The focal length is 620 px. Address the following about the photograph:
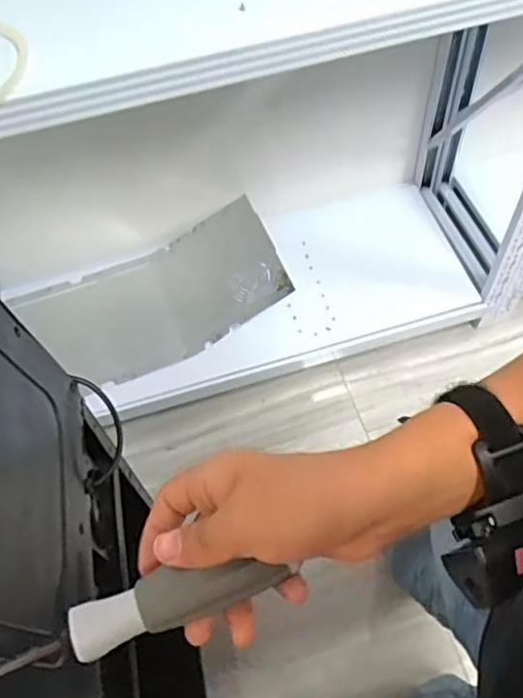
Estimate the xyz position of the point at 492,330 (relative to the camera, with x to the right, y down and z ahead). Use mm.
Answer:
(556, -44, 1480)

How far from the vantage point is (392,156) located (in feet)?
4.851

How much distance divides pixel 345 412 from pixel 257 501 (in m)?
1.149

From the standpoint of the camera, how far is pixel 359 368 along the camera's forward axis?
148.1 centimetres

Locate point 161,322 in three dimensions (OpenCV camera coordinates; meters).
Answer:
(-0.223, -0.061, 1.383)

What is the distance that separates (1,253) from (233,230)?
1.709 feet

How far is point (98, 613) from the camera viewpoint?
12.22 inches

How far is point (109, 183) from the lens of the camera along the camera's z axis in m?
1.327

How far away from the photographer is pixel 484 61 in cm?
99.2

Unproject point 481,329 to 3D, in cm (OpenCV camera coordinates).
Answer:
(53.2, -4.9, 148.5)

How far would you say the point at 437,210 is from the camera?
1.562 m

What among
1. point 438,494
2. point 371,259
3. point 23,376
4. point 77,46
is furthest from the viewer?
point 371,259

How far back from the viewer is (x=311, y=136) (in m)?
1.314

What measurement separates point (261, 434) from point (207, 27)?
84.4cm

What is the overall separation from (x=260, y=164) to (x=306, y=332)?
0.392 meters

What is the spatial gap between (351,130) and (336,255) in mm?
303

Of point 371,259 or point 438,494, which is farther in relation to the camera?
point 371,259

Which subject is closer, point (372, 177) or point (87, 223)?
point (87, 223)

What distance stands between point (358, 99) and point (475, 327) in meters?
0.604

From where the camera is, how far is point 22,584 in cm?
47.1

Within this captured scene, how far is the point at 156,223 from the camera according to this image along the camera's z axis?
145.3cm

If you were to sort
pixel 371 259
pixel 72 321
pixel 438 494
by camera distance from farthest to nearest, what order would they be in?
pixel 371 259 → pixel 72 321 → pixel 438 494

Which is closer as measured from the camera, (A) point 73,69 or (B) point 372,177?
(A) point 73,69
